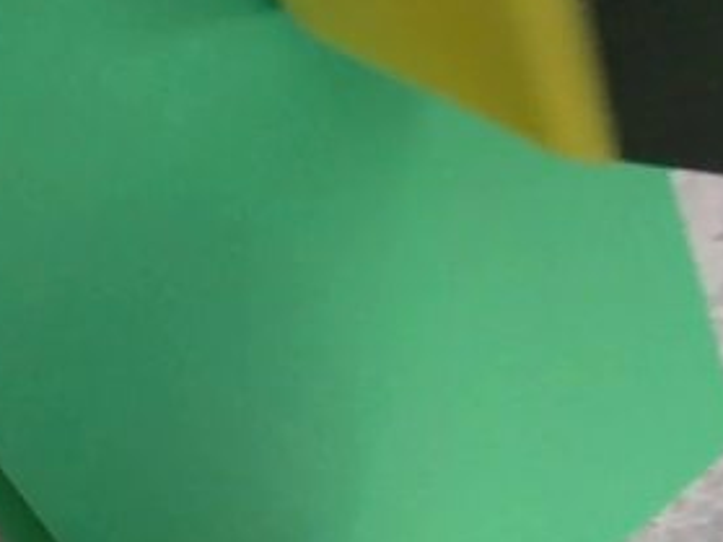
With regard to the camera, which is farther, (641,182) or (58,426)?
(641,182)

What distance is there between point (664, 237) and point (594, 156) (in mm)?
63

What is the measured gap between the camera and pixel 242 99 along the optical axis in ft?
0.325

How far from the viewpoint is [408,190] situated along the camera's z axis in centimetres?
11.1

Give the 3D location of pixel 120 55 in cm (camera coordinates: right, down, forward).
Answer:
(-2.2, -1.9, 9.2)

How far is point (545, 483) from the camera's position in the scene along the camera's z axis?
0.123 meters

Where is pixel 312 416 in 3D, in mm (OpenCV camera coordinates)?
(-5, 15, 104)

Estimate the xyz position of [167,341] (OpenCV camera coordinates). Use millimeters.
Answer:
(-18, 7, 95)

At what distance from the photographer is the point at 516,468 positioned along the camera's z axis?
12.0 cm

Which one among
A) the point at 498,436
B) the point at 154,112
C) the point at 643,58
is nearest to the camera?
the point at 643,58

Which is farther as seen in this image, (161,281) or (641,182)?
(641,182)

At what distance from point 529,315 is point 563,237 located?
1.1 centimetres

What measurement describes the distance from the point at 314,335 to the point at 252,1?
0.033 metres

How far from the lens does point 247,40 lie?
100 mm

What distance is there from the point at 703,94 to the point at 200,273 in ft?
0.158

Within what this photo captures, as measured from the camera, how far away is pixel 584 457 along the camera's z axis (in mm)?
127

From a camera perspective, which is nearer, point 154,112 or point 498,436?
point 154,112

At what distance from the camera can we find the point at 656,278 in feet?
0.440

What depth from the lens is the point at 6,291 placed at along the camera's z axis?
0.284 feet

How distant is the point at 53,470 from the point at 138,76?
0.119 feet

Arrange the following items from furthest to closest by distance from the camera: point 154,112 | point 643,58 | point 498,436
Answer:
point 498,436 → point 154,112 → point 643,58

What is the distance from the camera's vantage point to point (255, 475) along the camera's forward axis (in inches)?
3.95

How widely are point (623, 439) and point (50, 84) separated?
0.083 meters
